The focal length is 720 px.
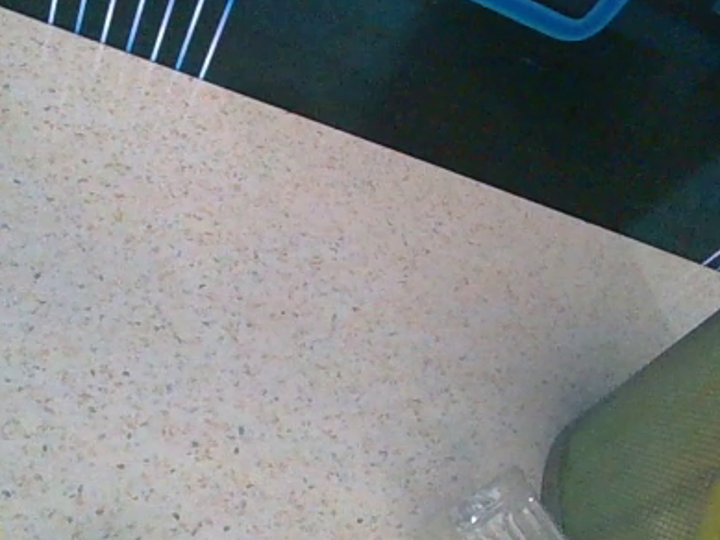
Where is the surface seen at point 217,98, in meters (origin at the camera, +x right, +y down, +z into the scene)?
(-0.106, -0.127, 0.526)

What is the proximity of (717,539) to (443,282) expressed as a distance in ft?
1.420

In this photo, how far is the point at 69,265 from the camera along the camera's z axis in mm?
395

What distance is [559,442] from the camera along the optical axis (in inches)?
18.70

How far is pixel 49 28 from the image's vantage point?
0.488 metres

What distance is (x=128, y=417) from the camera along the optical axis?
0.364 meters

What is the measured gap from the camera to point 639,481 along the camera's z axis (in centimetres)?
38.1

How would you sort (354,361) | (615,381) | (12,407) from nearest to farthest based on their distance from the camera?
(12,407) < (354,361) < (615,381)

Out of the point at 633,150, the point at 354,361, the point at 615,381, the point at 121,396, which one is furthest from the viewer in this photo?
the point at 633,150

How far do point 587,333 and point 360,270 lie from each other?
0.646 feet

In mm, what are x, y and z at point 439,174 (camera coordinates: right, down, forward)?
(65, -79, 594)

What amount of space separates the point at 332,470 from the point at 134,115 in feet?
0.877

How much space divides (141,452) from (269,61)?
0.296 metres

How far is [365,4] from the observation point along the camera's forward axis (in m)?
0.485

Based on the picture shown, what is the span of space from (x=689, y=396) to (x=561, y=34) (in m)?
0.268

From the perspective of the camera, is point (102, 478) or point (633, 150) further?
point (633, 150)

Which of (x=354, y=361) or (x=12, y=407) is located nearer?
(x=12, y=407)

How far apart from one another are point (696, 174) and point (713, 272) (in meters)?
0.136

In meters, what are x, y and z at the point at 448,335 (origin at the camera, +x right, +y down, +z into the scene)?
(0.060, 0.045, 0.497)

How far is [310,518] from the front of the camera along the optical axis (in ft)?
1.241

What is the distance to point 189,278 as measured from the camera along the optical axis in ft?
1.402

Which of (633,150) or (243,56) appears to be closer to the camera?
(243,56)

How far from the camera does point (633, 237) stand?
67.2cm
